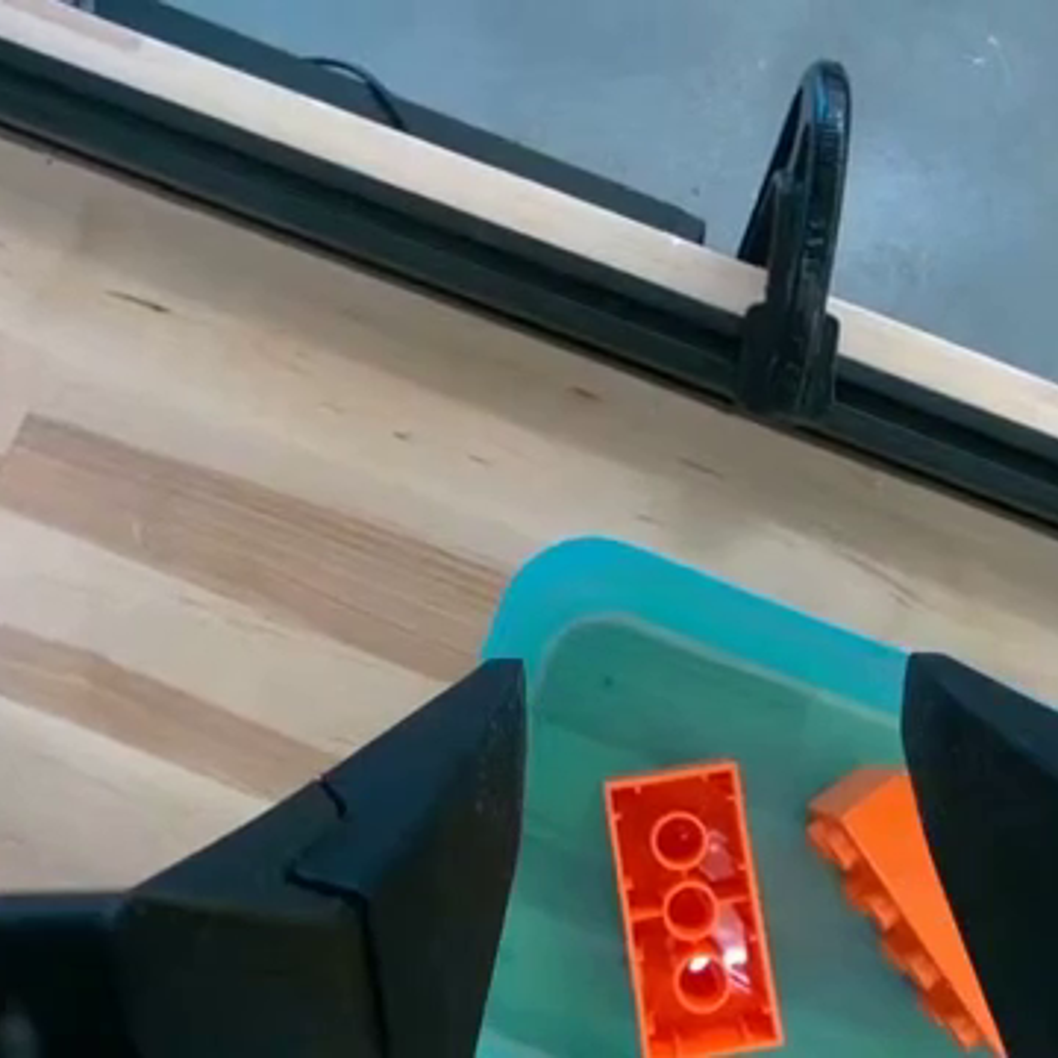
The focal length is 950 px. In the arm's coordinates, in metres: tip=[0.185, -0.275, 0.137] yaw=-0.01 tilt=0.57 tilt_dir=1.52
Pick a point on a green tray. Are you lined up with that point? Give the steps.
Green tray: at (618, 630)
Spot straight below the gripper: (661, 715)
Error right in the image ≈ -0.011 m
Error up in the image ≈ 0.022 m
Image right, in the arm's axes = (cos(yaw), sin(yaw)) = (cos(-0.01), sin(-0.01)) = (1.000, -0.010)
Image up, in the arm's axes = (-sin(yaw), cos(yaw)) = (0.010, 1.000)
Move = error right * image right + error up * image up = -0.011 * (1.000, -0.010) + 0.022 * (0.010, 1.000) = (-0.011, 0.022) m
Target = tip + move = (0.185, -0.275) + (-0.011, 0.022) = (0.174, -0.253) m
Length of the move = sqrt((-0.011)^2 + 0.022^2) = 0.025 m
Lined up (within 0.02 m)? 0.025 >= 0.02, so no
